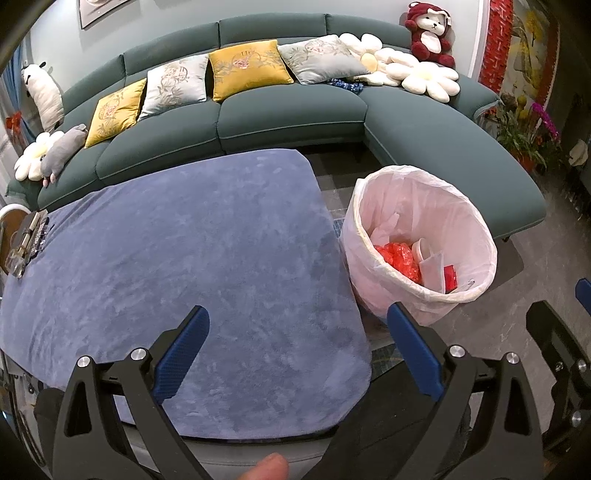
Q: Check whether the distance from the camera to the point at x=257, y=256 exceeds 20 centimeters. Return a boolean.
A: True
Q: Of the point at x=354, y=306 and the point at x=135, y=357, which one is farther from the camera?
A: The point at x=354, y=306
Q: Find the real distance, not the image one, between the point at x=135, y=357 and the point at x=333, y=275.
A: 30.0 centimeters
